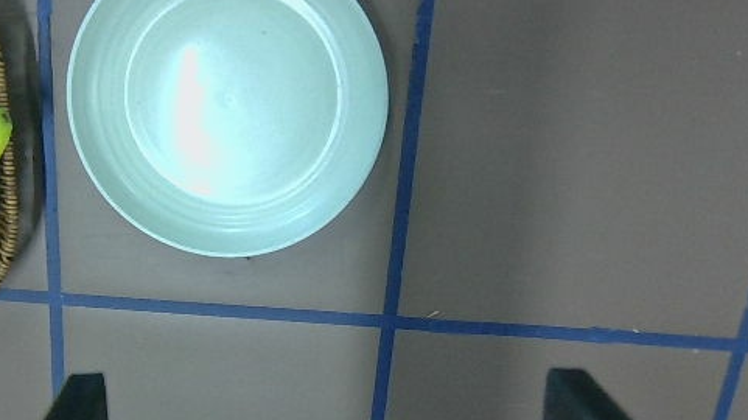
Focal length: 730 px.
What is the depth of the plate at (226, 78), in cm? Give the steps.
Actual span ~ 19.5 cm
Opposite edges: (67, 94), (386, 94)
Span in the image = 386 - 67 = 319 px
Distance from the camera = focal length * actual span / span in the image = 730 * 19.5 / 319 = 44.6 cm
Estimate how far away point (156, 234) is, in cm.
47.1
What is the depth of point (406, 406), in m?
0.53
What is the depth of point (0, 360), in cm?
54.0
